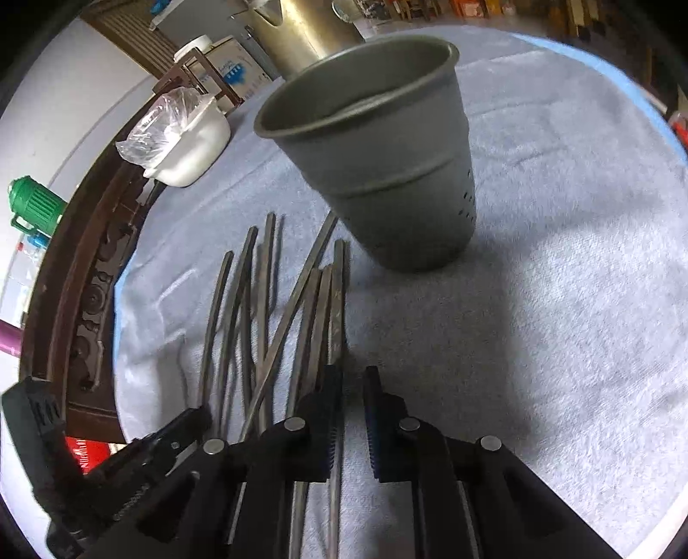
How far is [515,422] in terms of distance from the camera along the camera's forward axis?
0.094 m

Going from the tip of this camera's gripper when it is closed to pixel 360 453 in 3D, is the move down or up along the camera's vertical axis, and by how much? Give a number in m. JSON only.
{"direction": "down", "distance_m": 0.041}

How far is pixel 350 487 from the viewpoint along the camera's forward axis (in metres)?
0.116

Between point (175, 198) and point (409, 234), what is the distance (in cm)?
46.4

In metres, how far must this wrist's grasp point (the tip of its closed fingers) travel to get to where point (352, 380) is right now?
0.008

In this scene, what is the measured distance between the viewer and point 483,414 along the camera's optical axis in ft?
0.337

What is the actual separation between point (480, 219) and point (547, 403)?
0.105 metres

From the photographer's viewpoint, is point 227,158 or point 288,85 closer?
point 288,85

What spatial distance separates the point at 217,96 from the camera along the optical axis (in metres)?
0.986

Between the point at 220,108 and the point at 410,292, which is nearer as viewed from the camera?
the point at 410,292

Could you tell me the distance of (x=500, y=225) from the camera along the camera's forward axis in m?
0.126

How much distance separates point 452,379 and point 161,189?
2.351ft

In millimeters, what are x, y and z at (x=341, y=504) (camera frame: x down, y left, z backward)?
(110, 3, -114)

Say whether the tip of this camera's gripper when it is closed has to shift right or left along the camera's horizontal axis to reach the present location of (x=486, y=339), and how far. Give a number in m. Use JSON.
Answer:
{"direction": "right", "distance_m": 0.065}

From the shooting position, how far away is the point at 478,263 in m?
0.125

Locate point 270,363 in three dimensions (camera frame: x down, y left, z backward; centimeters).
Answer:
(3.7, 4.7, -15.5)

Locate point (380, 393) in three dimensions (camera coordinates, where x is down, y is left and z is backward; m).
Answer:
(0.036, -0.013, -0.101)

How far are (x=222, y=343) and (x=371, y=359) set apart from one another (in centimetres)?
11.8

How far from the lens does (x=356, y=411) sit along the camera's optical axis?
0.425ft

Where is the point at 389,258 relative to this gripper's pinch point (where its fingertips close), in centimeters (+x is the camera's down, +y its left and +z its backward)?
(-5.9, -2.0, -0.1)

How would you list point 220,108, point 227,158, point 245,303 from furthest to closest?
point 220,108 → point 227,158 → point 245,303

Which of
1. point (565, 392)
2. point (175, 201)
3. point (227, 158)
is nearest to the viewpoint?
point (565, 392)

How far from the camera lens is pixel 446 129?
6.5 cm

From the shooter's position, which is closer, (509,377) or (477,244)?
(509,377)

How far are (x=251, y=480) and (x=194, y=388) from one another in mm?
176

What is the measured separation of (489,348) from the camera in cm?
11.1
